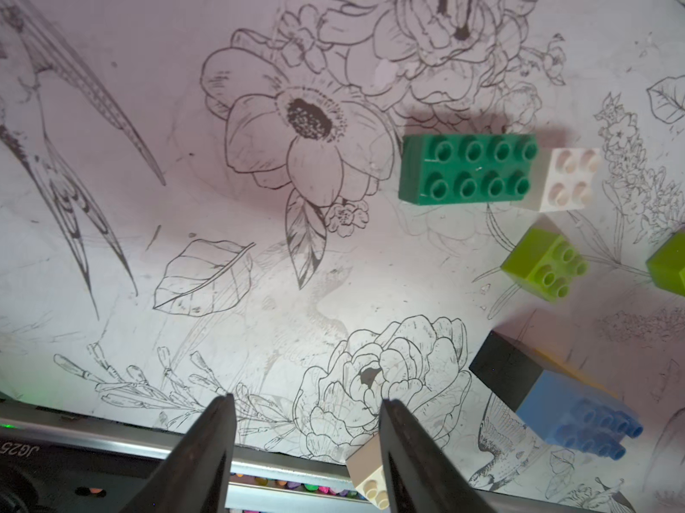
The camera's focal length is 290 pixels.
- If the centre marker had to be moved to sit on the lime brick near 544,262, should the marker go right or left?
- Right.
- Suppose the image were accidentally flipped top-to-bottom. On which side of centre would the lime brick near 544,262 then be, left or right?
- Right.
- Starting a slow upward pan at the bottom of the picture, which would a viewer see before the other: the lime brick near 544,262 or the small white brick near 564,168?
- The lime brick.
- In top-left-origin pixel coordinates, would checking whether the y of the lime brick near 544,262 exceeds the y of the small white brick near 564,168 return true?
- Yes.
